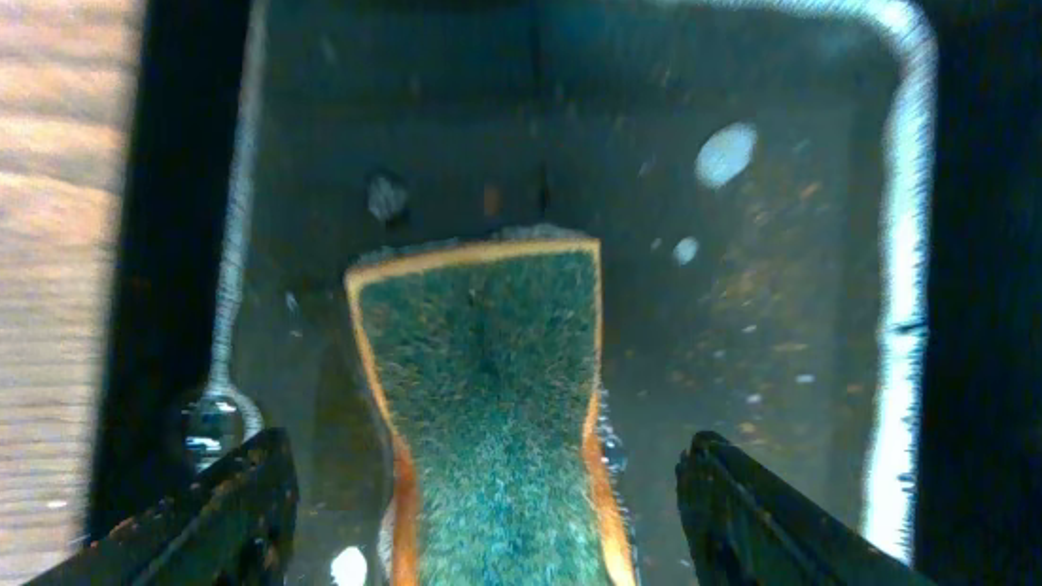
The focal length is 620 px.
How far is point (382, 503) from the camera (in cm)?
14.5
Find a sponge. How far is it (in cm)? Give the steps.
Location: (473, 312)
Edge pixels: (388, 429), (597, 406)
Size in pixels = sqrt((597 - 388)^2 + (429 - 406)^2) = 210 px
Physical size: about 4.2 cm
Distance = focal length * physical size / size in pixels = 620 * 4.2 / 210 = 12.4 cm
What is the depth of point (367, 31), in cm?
15.0
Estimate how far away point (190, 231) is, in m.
0.138
